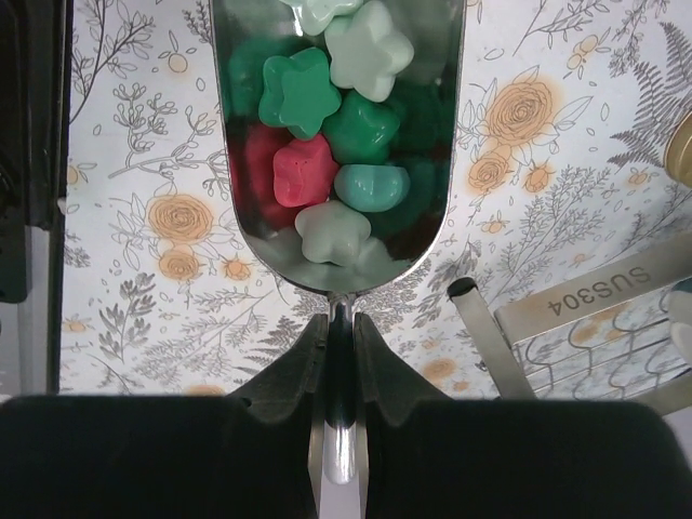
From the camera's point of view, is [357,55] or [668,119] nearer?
[357,55]

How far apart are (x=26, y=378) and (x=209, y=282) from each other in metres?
0.192

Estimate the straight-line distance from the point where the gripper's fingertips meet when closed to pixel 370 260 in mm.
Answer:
36

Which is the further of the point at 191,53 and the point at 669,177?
the point at 669,177

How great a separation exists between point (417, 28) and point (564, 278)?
13.29 inches

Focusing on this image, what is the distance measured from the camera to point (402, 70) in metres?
0.100

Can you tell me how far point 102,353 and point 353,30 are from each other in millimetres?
347

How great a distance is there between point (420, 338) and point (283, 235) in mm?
307

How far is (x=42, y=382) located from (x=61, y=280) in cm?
13.2

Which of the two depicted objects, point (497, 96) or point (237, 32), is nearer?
point (237, 32)

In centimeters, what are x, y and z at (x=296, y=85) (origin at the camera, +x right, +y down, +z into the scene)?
(-1.2, -4.2, 9.9)

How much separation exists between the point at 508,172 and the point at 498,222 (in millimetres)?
43

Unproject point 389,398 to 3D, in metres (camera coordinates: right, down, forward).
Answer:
(0.008, 0.024, 0.074)

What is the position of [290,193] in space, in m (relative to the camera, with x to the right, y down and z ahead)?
(-0.015, -0.019, 0.111)

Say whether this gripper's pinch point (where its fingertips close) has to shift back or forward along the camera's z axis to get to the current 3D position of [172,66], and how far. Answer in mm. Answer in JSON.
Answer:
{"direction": "forward", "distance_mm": 58}

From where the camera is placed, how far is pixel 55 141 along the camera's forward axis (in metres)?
0.224

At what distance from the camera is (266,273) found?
1.027 ft

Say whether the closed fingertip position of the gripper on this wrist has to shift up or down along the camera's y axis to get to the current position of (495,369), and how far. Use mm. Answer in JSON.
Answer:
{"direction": "down", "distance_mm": 51}

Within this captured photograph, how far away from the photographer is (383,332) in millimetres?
387

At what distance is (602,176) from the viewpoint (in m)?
0.300

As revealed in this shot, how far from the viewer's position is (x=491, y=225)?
0.315m

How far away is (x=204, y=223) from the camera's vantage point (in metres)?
0.275

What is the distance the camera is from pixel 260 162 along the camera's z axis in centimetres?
10.9

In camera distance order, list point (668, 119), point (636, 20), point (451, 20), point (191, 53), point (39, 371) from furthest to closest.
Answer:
point (39, 371), point (668, 119), point (636, 20), point (191, 53), point (451, 20)

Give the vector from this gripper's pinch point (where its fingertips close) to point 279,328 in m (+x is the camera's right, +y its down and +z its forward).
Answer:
(-0.055, 0.035, 0.210)

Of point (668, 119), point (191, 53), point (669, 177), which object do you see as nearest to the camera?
point (191, 53)

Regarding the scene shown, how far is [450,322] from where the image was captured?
39.2 centimetres
